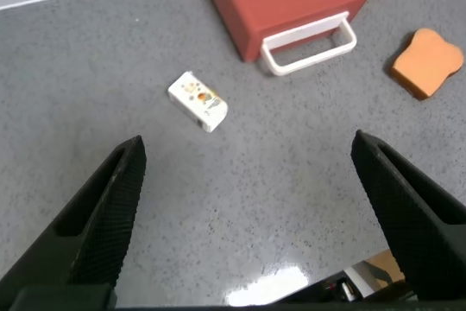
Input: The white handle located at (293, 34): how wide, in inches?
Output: 2.3
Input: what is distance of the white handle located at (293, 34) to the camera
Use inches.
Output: 16.5
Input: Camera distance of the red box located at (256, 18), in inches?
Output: 15.2
